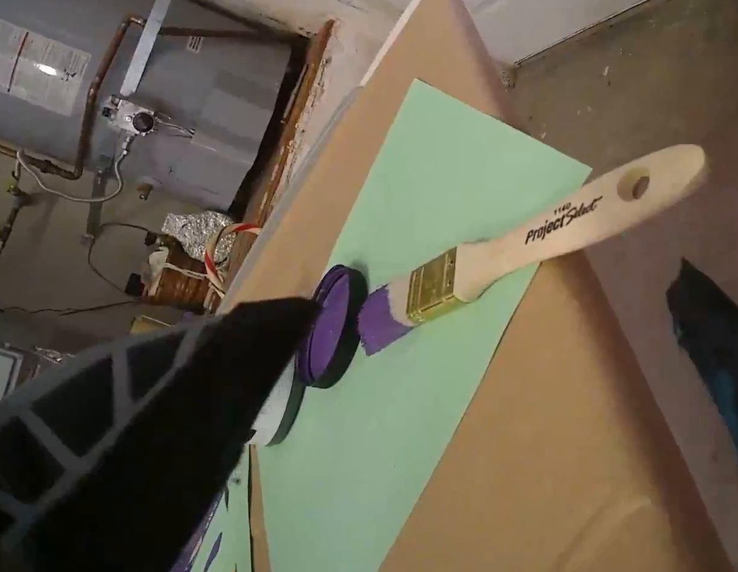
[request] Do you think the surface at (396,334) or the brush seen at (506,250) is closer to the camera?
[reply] brush seen at (506,250)
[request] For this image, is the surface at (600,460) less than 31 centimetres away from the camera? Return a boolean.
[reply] true
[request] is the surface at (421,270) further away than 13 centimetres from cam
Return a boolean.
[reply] true
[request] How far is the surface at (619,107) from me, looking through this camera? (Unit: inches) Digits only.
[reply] 50.4
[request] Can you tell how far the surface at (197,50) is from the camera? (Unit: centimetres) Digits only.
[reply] 172.0
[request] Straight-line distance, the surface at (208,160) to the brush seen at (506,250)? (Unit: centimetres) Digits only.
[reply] 168.3
